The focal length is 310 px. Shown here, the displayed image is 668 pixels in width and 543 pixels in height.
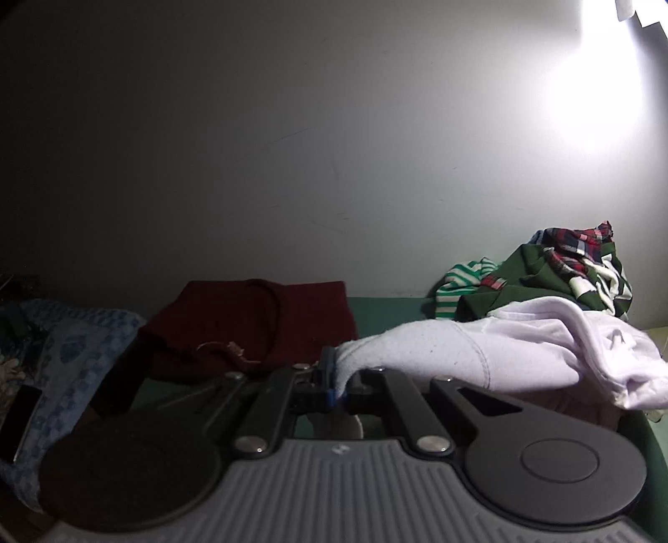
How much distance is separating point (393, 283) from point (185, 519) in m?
0.528

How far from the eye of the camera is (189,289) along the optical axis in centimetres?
48.7

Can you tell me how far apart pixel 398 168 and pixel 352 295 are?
241 millimetres

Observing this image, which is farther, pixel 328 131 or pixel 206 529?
pixel 328 131

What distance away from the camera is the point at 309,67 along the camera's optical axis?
36.7cm

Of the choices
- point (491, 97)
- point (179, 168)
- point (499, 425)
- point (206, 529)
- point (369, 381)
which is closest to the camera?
point (206, 529)

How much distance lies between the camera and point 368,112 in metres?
0.401

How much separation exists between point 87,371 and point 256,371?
34.2cm

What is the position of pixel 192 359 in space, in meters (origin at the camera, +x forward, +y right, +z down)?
(0.378, -0.206, 0.110)

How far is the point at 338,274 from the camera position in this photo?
543mm

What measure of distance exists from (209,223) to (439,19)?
0.498 m

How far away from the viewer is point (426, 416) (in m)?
0.072

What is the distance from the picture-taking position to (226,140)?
0.425 metres

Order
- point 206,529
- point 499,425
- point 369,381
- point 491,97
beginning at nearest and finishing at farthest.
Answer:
point 206,529 → point 499,425 → point 369,381 → point 491,97

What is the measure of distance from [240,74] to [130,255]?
1.391 ft

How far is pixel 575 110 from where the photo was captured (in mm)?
358

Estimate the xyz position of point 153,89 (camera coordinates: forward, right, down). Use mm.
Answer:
(370, -313, -312)

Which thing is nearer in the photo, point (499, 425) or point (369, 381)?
point (499, 425)

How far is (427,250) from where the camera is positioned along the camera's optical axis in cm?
51.4

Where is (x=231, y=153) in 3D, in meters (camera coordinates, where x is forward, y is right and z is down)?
(0.437, -0.176, -0.195)

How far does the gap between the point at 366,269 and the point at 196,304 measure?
11.45 inches

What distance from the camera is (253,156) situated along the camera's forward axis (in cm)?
44.0

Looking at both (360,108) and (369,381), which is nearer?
(369,381)
